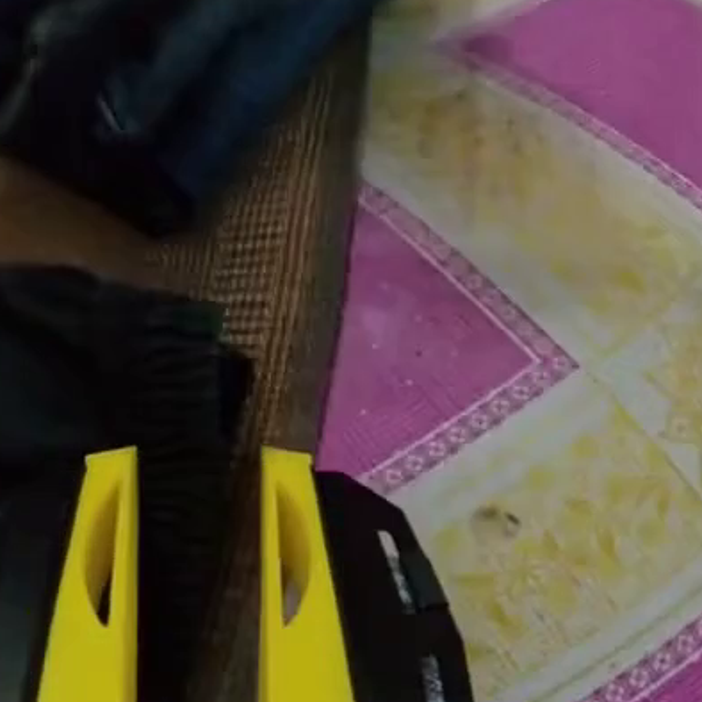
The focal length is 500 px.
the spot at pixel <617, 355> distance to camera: 19.2 centimeters
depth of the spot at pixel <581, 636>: 15.1 centimeters
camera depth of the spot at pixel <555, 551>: 16.7 centimeters
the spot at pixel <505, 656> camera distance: 15.4 centimeters
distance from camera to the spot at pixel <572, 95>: 25.3 centimeters
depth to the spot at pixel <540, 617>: 15.7 centimeters
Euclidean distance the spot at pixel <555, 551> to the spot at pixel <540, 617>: 2.3 centimeters
